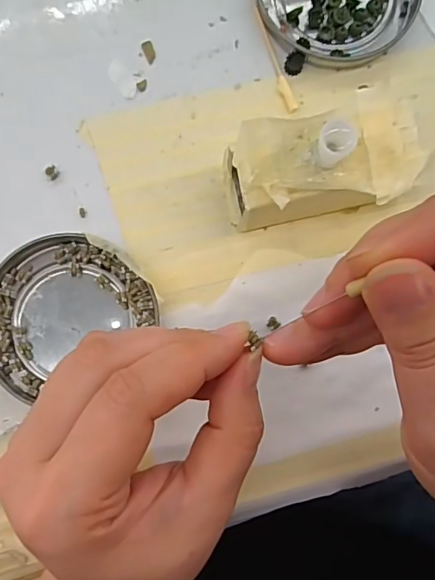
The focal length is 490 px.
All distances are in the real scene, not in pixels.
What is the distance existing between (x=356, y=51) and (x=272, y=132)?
0.082m

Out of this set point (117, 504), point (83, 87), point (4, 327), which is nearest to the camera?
point (117, 504)

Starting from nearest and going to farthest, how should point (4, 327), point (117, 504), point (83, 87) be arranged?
point (117, 504)
point (4, 327)
point (83, 87)

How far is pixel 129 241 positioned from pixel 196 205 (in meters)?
0.037

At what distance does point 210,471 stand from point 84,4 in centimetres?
23.1

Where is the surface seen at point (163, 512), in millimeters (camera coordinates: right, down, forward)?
(-17, 71, 148)

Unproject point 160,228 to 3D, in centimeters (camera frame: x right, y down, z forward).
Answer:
(-2.7, -2.8, 24.0)

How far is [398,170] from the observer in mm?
212

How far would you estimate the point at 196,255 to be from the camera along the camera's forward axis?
0.784 feet

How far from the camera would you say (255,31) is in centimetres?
25.7

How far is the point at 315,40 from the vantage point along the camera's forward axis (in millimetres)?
257

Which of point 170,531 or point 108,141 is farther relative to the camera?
point 108,141

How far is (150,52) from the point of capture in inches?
10.05

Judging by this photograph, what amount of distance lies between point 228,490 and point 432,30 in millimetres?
242

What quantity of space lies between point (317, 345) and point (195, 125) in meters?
0.142

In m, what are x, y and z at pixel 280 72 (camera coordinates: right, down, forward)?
(0.031, -0.104, 0.253)

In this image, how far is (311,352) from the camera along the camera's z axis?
0.512 feet

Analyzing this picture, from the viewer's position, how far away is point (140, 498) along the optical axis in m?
0.146

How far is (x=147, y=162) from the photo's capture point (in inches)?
9.68

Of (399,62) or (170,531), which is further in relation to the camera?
(399,62)

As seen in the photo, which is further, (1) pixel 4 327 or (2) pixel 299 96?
(2) pixel 299 96

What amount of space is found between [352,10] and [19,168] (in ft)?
0.589

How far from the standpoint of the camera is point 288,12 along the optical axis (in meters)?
0.260
